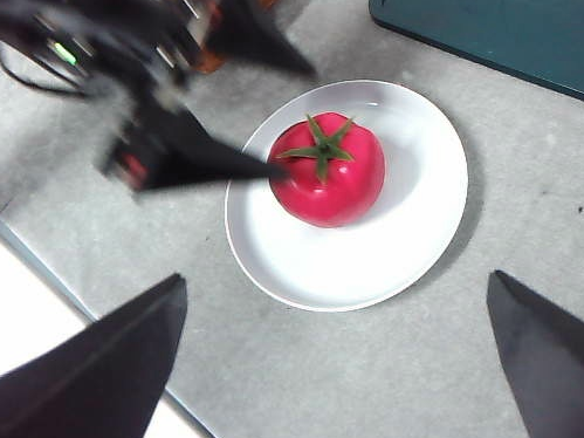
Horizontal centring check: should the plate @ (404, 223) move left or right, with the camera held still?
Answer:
left
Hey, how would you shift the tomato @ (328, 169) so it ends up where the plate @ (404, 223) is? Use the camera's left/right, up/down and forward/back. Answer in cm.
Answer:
right: 5.3 centimetres / down: 3.9 centimetres / forward: 3.8 centimetres
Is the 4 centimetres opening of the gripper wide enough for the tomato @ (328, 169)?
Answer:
no
